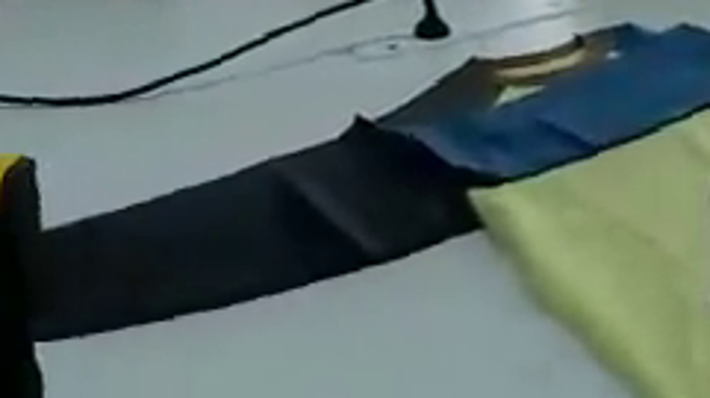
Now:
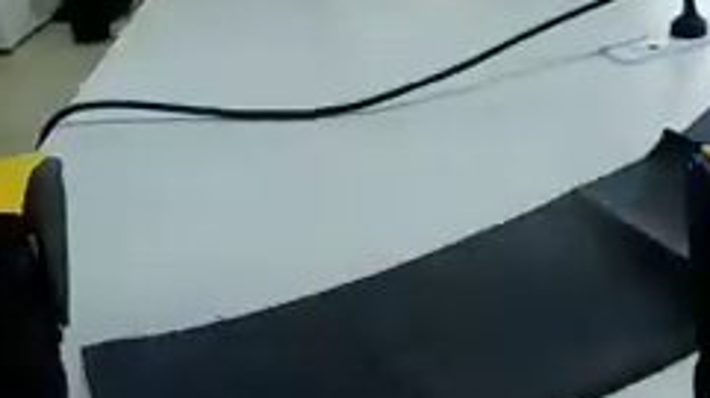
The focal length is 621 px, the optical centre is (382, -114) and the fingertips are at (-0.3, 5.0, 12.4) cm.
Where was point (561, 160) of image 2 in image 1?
[270, 138]
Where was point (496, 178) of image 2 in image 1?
[212, 151]
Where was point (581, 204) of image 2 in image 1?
[269, 172]
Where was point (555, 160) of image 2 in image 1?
[262, 140]
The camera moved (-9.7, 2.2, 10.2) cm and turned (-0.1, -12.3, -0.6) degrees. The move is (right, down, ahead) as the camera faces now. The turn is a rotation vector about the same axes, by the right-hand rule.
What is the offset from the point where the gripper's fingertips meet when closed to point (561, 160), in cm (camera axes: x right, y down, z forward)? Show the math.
Match in image 1: (270, 138)
Lens distortion: too large to triangulate
Depth by eye ≈ 32.8 cm
Right of the camera ≈ 10.5 cm
Down from the camera ≈ 16.0 cm
From the fingertips = (right, down, depth) − fingertips = (10.5, 16.0, 32.8) − (-0.3, 5.0, 12.4) = (10.8, 11.0, 20.4) cm
Is that point where the fingertips would close? no
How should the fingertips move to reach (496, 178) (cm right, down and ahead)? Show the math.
Match in image 1: (212, 151)
Lens distortion: too large to triangulate
Depth by eye ≈ 31.5 cm
Right of the camera ≈ 6.3 cm
Down from the camera ≈ 16.3 cm
From the fingertips = (right, down, depth) − fingertips = (6.3, 16.3, 31.5) − (-0.3, 5.0, 12.4) = (6.6, 11.3, 19.1) cm
Is that point where the fingertips would close? no
